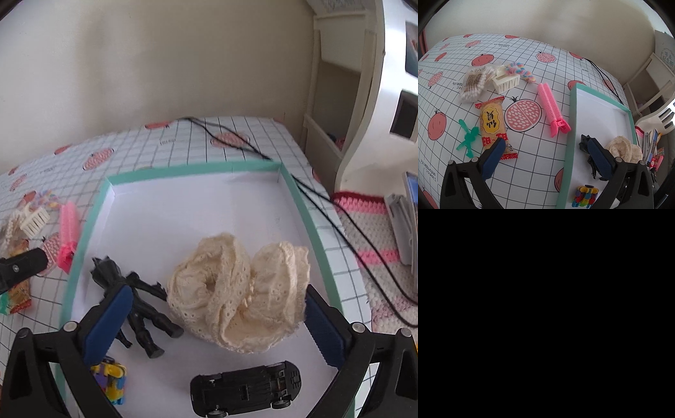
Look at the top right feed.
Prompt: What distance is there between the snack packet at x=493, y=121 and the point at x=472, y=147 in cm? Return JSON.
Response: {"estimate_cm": 6.2}

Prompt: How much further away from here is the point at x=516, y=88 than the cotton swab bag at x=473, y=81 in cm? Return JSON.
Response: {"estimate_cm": 6.4}

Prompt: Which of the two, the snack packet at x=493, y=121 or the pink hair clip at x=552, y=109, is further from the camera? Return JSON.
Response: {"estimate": "pink hair clip"}

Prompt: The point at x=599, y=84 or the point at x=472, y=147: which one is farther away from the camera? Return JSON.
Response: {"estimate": "point at x=599, y=84"}

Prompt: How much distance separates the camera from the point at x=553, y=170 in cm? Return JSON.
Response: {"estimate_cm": 14.2}

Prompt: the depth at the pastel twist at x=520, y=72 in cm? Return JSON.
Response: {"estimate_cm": 16.1}

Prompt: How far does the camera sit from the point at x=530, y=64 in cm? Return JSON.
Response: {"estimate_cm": 25.1}

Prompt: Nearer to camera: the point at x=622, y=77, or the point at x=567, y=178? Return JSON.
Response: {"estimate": "point at x=567, y=178"}

